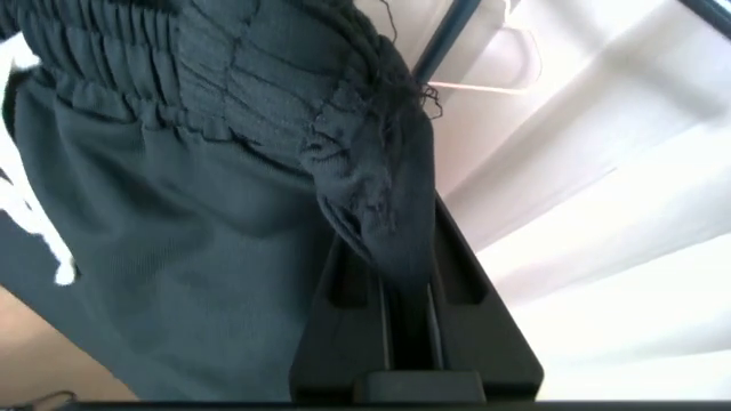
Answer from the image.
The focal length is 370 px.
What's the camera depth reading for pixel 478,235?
27.9 inches
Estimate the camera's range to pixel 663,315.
23.3 inches
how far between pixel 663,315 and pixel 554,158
12.9 inches
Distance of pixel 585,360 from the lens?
30.1 inches
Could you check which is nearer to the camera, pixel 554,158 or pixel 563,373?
pixel 554,158
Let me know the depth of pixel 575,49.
18.2 inches
